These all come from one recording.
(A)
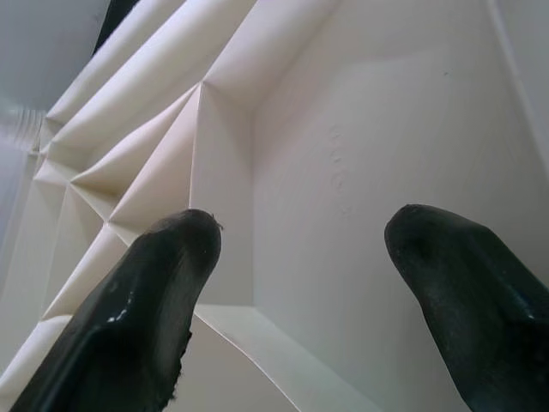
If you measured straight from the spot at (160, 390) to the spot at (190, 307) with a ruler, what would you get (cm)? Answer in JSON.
{"answer_cm": 2.3}
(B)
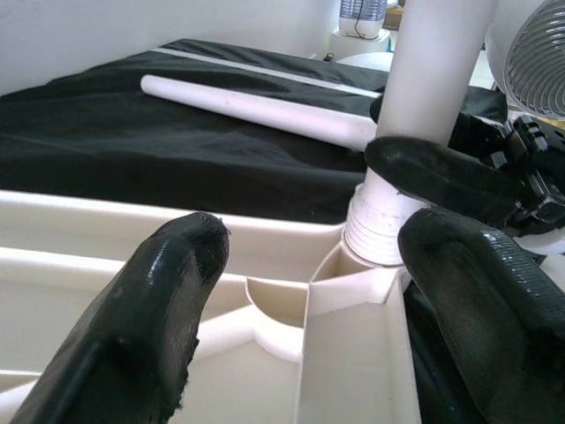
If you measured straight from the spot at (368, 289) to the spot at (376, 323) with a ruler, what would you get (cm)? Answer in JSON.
{"answer_cm": 2.1}
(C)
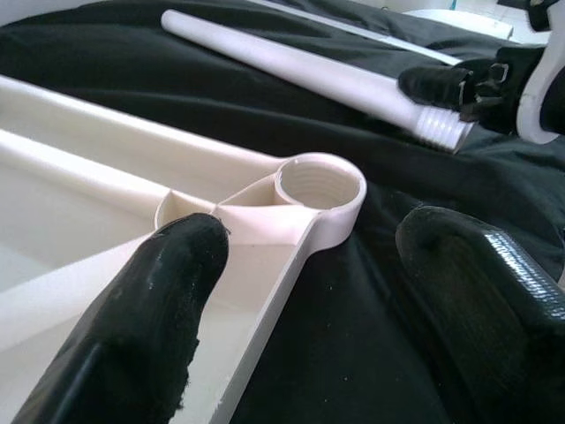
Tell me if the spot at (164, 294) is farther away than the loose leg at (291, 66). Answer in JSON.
{"answer": false}
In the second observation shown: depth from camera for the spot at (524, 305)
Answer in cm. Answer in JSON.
{"answer_cm": 5.9}
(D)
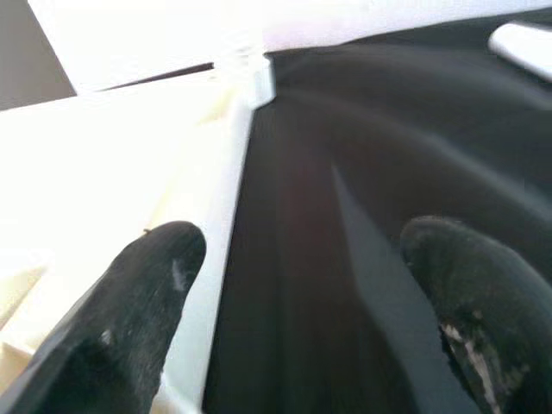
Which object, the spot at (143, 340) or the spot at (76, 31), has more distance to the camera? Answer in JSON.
{"answer": "spot at (76, 31)"}
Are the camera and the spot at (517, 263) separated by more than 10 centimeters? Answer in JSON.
{"answer": false}
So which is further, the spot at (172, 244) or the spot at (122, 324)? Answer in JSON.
{"answer": "spot at (172, 244)"}
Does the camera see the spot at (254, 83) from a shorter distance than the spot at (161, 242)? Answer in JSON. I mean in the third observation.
{"answer": false}
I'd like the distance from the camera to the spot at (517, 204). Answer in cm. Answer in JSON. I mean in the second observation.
{"answer_cm": 16.6}
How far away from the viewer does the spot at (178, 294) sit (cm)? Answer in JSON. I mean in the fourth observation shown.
{"answer_cm": 8.3}
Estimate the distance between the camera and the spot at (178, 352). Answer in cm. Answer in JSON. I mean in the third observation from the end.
{"answer_cm": 6.8}
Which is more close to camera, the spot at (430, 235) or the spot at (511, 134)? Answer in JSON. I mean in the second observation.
{"answer": "spot at (430, 235)"}
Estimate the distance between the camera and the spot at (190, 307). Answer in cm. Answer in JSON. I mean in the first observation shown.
{"answer_cm": 8.7}
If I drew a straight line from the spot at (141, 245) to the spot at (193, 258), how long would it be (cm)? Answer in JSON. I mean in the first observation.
{"answer_cm": 1.3}
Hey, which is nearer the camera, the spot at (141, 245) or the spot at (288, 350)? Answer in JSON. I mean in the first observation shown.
{"answer": "spot at (141, 245)"}
